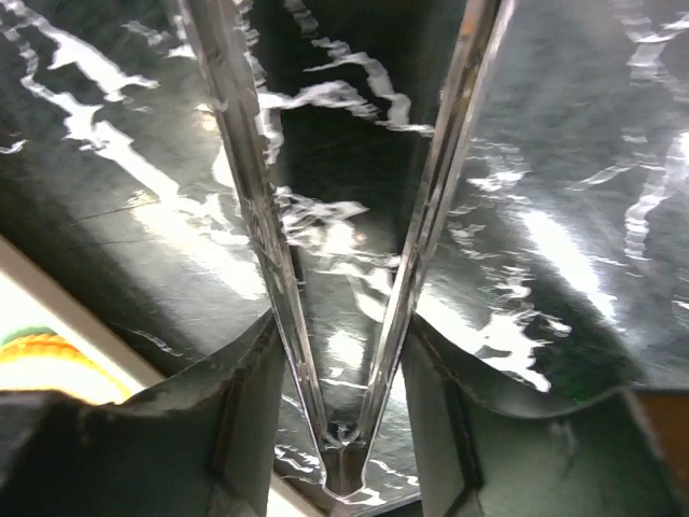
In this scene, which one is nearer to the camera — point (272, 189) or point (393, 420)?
point (272, 189)

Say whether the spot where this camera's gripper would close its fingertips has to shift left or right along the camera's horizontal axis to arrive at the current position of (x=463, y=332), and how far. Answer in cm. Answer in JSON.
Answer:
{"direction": "right", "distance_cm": 4.5}

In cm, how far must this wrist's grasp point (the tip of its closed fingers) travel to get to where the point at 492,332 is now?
5.7

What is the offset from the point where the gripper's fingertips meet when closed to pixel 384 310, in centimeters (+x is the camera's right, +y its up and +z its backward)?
(1.5, 0.2, -0.1)

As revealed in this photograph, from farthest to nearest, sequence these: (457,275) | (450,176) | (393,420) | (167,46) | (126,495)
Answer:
1. (393,420)
2. (457,275)
3. (450,176)
4. (167,46)
5. (126,495)

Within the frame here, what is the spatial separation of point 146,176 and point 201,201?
0.052 feet

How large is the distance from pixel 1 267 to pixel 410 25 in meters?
0.123

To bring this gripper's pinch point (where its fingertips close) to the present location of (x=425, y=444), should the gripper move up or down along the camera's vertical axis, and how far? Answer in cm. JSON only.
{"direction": "down", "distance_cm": 2.6}

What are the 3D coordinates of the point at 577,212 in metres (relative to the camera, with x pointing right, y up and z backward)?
(0.068, 0.015, -0.124)

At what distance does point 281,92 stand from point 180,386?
2.75 inches

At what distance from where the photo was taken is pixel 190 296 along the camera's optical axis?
0.475 feet

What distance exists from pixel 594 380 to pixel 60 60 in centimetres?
21.5

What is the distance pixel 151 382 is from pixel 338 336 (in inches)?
2.84

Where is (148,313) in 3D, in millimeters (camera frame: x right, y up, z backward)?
(-72, -18, -150)

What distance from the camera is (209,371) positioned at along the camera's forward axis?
91mm

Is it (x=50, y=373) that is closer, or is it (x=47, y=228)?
(x=47, y=228)

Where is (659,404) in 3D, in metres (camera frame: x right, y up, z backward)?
(0.025, -0.011, -0.033)

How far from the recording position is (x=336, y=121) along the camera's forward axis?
106mm

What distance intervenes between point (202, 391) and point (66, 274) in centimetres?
9.1

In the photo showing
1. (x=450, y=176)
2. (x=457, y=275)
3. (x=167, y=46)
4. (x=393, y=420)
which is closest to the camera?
(x=167, y=46)

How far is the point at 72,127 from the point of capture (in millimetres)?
106

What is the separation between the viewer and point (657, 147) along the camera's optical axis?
0.363 feet

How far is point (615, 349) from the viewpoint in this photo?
16.6 cm

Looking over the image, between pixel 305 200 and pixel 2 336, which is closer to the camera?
pixel 305 200

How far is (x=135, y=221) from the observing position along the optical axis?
0.409 feet

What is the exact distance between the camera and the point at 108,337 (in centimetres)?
14.6

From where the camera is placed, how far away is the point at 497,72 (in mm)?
99
